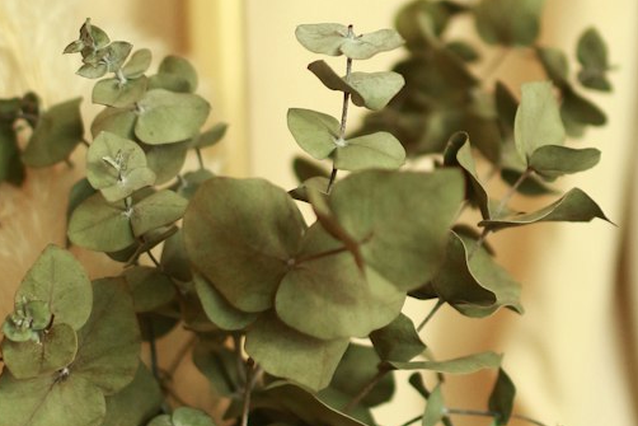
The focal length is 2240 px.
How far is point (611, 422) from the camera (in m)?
1.445
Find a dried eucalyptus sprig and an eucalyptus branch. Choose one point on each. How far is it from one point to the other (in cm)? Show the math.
Dried eucalyptus sprig: pixel (263, 277), depth ≈ 77.4 cm
Eucalyptus branch: pixel (342, 122), depth ≈ 78.0 cm
Gap in the image plane ≈ 6.0 cm
Depth gap = 78.0 - 77.4 = 0.6 cm
Total distance = sqrt(gap in the image plane^2 + depth gap^2) = sqrt(6.0^2 + 0.6^2) = 6.0 cm
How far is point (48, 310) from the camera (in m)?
0.772
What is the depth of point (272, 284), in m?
0.775
